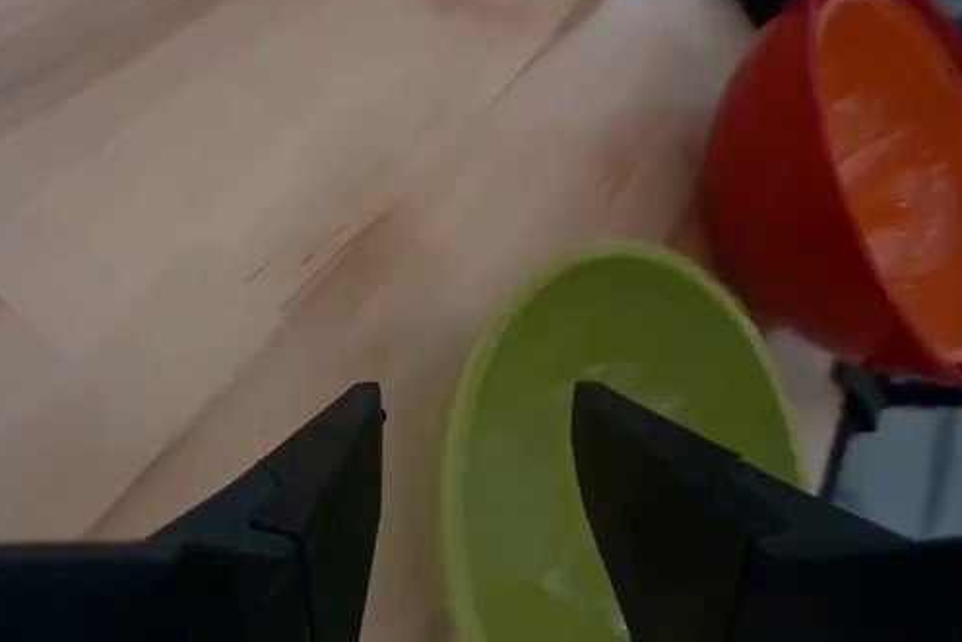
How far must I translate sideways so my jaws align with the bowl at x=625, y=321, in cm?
About 7.4 cm to the right.

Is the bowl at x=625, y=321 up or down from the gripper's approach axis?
Move the gripper down.

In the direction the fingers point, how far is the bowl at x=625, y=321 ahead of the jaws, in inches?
Close to 6.2 in.

